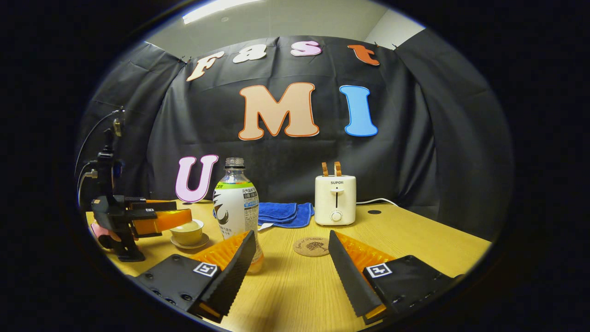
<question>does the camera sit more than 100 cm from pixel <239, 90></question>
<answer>no</answer>
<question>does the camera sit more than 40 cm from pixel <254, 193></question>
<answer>no</answer>
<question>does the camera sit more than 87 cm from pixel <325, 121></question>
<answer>no</answer>
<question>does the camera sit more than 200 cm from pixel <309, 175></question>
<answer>no</answer>
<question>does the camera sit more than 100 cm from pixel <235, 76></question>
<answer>no</answer>
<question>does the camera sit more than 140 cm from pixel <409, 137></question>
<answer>no</answer>
